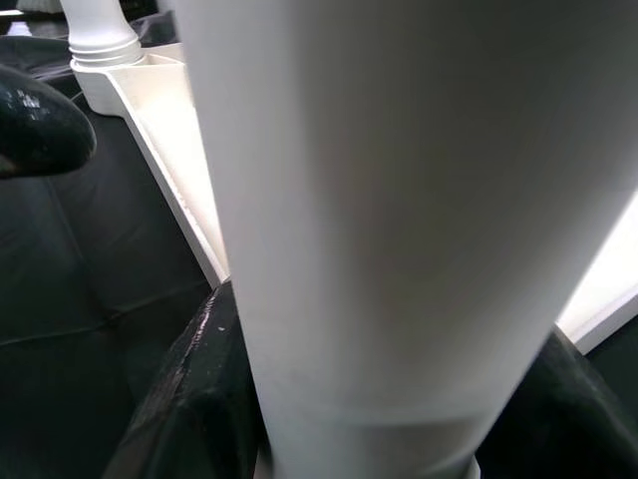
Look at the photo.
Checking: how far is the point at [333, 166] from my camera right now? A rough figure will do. Approx. 5 centimeters
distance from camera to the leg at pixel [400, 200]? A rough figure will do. Approx. 5 centimeters
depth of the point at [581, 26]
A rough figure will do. Approx. 4 centimeters
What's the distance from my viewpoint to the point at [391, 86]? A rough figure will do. Approx. 4 centimeters
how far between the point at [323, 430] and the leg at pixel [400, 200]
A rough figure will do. Approx. 4 centimeters
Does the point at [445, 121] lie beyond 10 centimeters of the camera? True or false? False
